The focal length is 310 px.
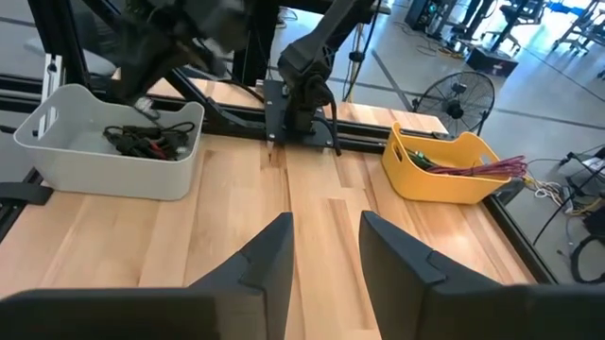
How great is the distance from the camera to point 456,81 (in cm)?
206.6

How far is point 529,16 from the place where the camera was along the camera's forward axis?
3.896 metres

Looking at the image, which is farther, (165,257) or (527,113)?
(527,113)

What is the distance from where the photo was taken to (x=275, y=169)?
0.511 metres

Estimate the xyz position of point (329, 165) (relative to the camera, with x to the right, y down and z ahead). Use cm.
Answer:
(5.4, -1.1, 55.1)

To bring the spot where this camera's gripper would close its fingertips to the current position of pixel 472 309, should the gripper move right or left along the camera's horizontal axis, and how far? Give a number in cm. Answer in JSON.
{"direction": "right", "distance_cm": 1.7}

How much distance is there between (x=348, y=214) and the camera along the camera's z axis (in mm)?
478

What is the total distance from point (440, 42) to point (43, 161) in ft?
16.337

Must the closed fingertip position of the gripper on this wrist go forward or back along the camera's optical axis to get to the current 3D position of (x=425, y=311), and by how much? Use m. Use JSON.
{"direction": "back", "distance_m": 0.047}

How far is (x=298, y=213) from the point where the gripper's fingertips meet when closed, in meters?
0.350

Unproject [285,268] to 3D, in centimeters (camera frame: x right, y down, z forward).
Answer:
(-0.3, 2.4, 7.7)

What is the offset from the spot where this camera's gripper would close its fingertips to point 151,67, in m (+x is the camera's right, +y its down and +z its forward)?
(-0.165, -0.127, 0.208)

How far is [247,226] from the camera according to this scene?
1.373 ft

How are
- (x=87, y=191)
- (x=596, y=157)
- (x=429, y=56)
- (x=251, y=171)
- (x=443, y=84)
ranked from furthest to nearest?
(x=429, y=56) → (x=596, y=157) → (x=443, y=84) → (x=251, y=171) → (x=87, y=191)

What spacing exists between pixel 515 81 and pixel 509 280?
4.326 meters

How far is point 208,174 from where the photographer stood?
470 mm

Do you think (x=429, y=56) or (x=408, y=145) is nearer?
(x=408, y=145)

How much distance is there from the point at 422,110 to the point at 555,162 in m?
1.391

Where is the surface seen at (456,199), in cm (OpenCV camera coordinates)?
(27.9, 5.0, 54.2)

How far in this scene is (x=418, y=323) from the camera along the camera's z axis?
0.214ft

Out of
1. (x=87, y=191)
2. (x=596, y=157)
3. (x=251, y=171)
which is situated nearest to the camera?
(x=87, y=191)

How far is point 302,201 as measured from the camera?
475 millimetres

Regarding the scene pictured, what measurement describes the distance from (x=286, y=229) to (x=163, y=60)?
30.2cm

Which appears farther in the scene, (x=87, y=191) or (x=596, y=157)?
(x=596, y=157)

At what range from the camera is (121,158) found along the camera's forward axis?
13.76 inches

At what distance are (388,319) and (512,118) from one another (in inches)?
144.82

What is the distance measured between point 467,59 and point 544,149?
1.737 m
